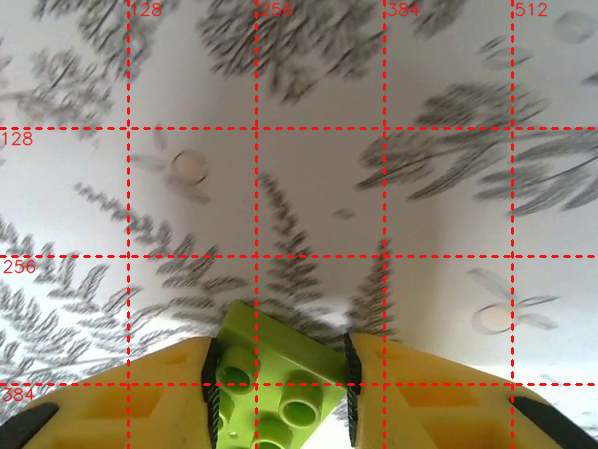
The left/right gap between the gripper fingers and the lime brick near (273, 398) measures 0.2 cm left.
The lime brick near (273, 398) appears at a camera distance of 9.6 cm.
